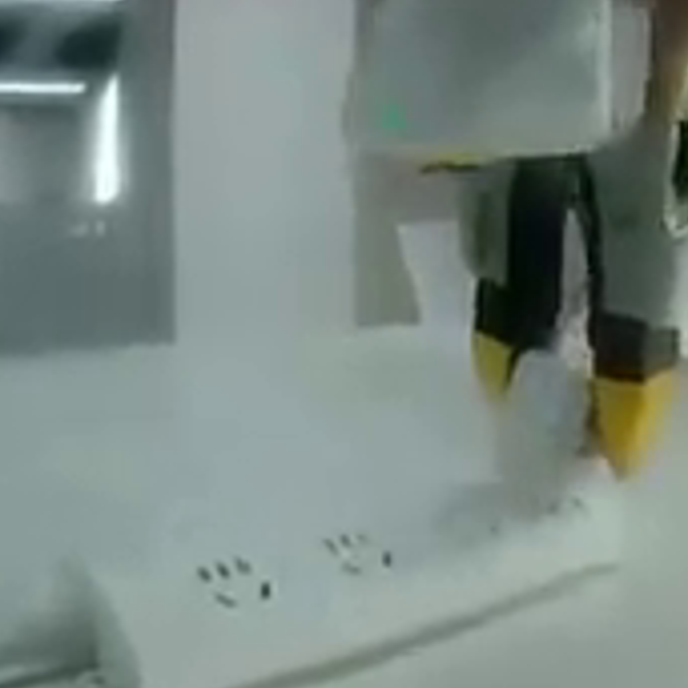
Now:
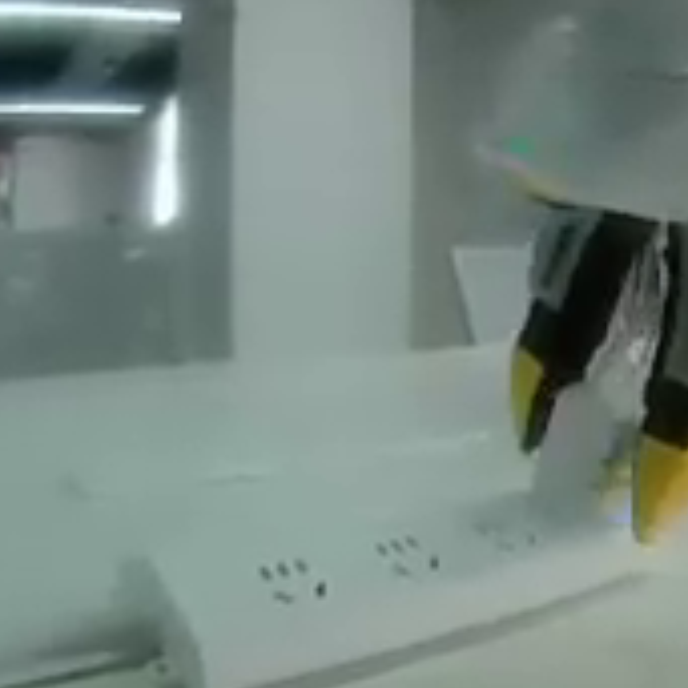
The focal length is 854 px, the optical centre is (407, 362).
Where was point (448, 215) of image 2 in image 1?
[394, 191]
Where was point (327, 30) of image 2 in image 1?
[271, 6]
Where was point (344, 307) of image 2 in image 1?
[288, 285]
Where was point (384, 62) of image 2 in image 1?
[328, 38]
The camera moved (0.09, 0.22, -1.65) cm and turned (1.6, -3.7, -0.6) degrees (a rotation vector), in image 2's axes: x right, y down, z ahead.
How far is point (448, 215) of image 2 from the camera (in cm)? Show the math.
Match in image 1: (394, 191)
Lens distortion: small
Without the rotation = (394, 191) rotated by (-1.6, 3.7, 0.6) degrees = (451, 216)
Parallax in x = 451 − 448 = 3 px, too small to triangulate
Estimated depth ≈ 398.8 cm
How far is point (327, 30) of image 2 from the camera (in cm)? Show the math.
Match in image 1: (271, 6)
Lens distortion: too large to triangulate
Estimated depth ≈ 300.2 cm
